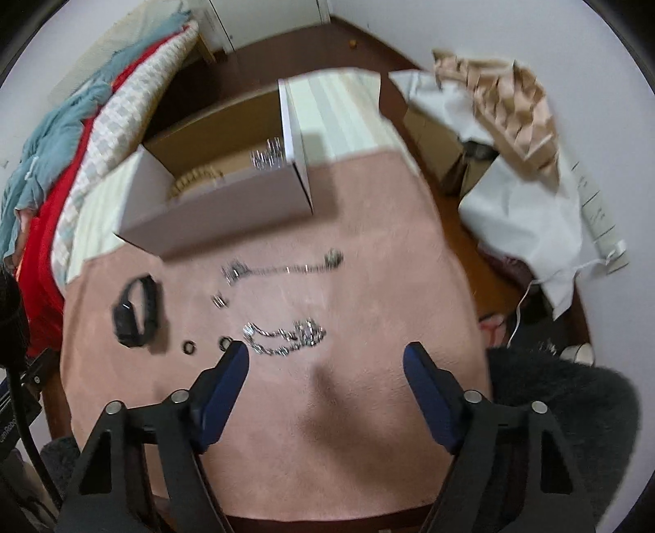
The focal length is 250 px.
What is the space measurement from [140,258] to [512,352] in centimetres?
47.9

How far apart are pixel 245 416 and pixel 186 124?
0.957 ft

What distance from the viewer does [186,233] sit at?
0.21m

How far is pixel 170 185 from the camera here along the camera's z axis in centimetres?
26.2

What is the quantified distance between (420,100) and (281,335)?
711 mm

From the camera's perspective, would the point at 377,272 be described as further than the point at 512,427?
Yes

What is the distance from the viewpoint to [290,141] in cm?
15.9

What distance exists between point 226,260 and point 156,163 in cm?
16.7

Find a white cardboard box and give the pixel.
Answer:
[217, 222]

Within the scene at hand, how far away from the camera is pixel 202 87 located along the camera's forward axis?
1192mm

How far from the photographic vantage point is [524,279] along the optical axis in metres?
0.46

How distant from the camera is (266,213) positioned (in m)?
0.21

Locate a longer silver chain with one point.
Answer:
(283, 267)

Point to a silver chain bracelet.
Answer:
(285,334)

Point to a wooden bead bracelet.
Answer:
[195, 181]

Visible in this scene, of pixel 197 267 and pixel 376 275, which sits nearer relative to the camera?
pixel 376 275

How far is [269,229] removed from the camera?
223 mm

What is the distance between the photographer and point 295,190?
7.30 inches

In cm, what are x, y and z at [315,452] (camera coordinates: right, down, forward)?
(-0.8, 13.5, 16.2)

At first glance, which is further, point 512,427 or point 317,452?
point 317,452

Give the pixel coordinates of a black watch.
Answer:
(135, 306)

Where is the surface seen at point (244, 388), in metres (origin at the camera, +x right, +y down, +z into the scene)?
(-0.067, 0.089, 0.186)
